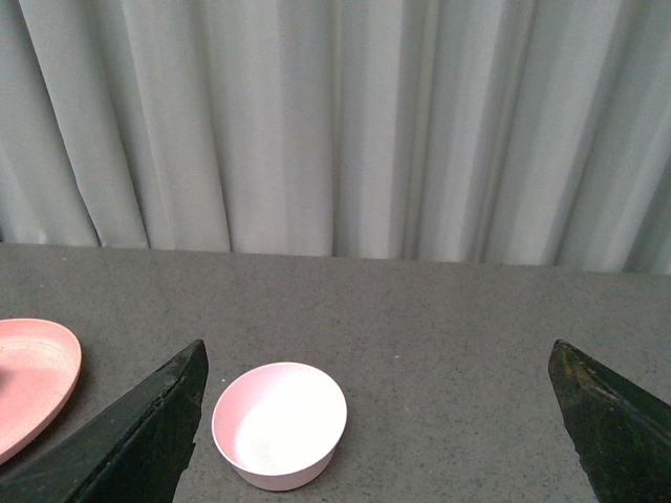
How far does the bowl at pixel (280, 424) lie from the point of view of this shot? About 16.7 inches.
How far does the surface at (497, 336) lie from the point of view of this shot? About 21.4 inches.
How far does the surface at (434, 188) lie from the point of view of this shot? About 27.0 inches.
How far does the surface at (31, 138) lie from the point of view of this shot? About 24.5 inches.
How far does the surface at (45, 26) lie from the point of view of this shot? About 20.9 inches.
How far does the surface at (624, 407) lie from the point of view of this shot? About 3.0 inches.
